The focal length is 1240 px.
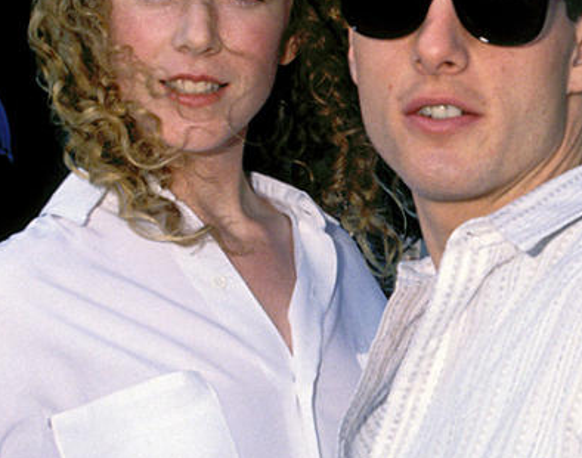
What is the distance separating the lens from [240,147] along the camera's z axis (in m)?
2.51

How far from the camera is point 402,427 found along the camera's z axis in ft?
5.10

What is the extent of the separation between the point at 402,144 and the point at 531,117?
0.58 ft

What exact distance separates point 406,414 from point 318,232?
3.43 feet

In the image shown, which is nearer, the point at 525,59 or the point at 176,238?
the point at 525,59

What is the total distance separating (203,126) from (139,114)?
0.12 m

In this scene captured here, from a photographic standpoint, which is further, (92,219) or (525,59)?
(92,219)

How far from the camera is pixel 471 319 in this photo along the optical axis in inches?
62.0

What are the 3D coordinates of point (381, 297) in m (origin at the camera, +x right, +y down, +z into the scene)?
(0.19, 0.15, 2.65)

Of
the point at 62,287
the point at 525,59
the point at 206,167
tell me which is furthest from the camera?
the point at 206,167

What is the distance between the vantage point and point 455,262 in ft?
5.24

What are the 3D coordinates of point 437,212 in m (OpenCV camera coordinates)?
(0.20, -0.02, 1.72)

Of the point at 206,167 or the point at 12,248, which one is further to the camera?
the point at 206,167

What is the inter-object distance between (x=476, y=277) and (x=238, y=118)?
88 cm

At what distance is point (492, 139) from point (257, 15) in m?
0.82

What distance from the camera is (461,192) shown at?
5.46 feet

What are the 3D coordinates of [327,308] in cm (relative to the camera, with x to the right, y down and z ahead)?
(7, 15, 236)

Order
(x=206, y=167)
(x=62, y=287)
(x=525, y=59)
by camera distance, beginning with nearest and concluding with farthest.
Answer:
(x=525, y=59), (x=62, y=287), (x=206, y=167)

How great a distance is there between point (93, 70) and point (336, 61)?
1.94ft

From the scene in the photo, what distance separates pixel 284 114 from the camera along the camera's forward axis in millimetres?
2890

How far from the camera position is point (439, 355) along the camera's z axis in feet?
5.13

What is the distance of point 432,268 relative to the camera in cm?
185

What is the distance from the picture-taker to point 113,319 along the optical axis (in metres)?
2.04
